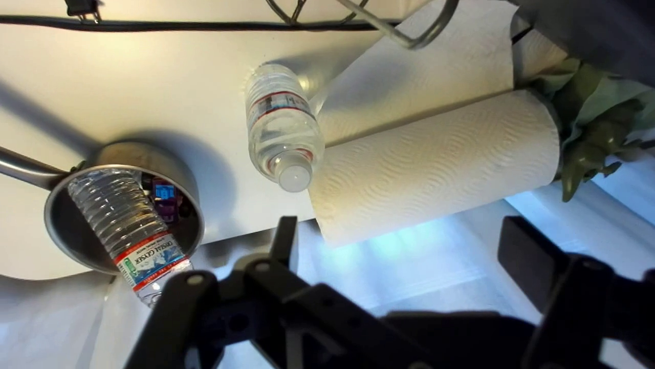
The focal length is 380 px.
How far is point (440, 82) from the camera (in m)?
0.469
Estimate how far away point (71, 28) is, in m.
0.359
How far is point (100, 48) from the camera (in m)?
0.376
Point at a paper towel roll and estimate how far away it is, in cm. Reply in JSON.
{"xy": [431, 168], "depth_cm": 42.3}
